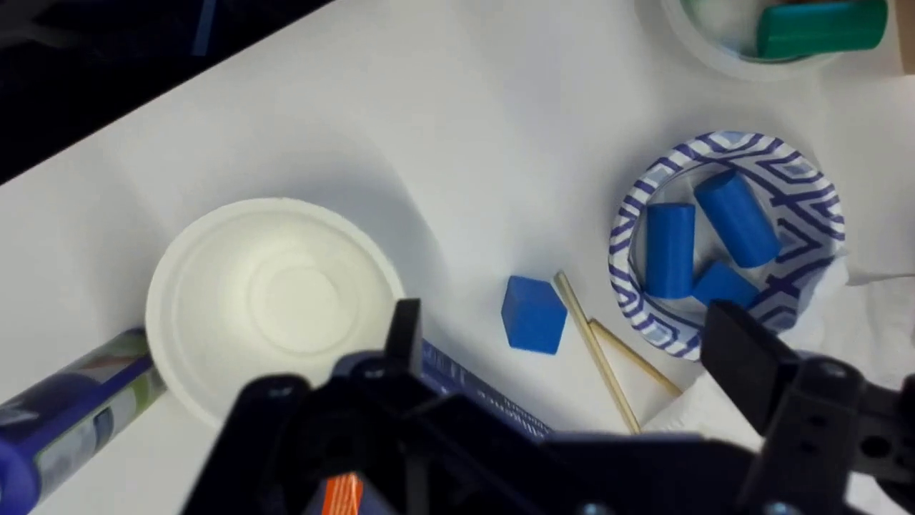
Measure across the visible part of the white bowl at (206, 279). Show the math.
Real size ≈ 14.8 cm
Edges: (151, 350), (377, 245)
Apparent size = √((377 − 151)² + (350 − 245)²) = 249 px
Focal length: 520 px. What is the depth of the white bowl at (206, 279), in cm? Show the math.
Distance = focal length × real size / apparent size = 520 × 14.8 / 249 = 30.9 cm
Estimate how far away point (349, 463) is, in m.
0.115
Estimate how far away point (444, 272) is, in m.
0.369
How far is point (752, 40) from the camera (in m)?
0.338
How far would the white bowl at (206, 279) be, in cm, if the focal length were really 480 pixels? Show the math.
Distance = focal length × real size / apparent size = 480 × 14.8 / 249 = 28.5 cm
